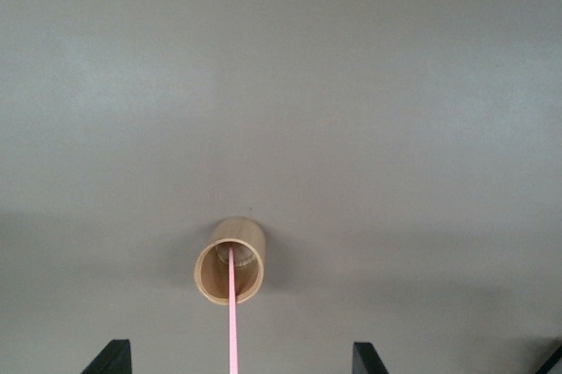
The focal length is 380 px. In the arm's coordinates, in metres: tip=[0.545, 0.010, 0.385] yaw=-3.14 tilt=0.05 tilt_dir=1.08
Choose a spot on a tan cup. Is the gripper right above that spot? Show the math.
Tan cup: at (240, 234)
Where the gripper would land: (267, 212)
Offset right in the picture ≈ -0.029 m
Offset up in the picture ≈ -0.012 m
Picture right, in the arm's axes = (cos(yaw), sin(yaw)) = (cos(-3.14), sin(-3.14)) = (-1.000, -0.002)
Picture up, in the arm's axes = (-sin(yaw), cos(yaw)) = (0.002, -1.000)
Move = offset right * picture right + offset up * picture up = -0.029 * (-1.000, -0.002) + (-0.012) * (0.002, -1.000) = (0.029, 0.012) m
Goal = tip + move = (0.545, 0.010) + (0.029, 0.012) = (0.574, 0.022) m
Length of the move = sqrt(0.029^2 + 0.012^2) = 0.031 m
Lined up (within 0.02 m)? 0.031 >= 0.02, so no
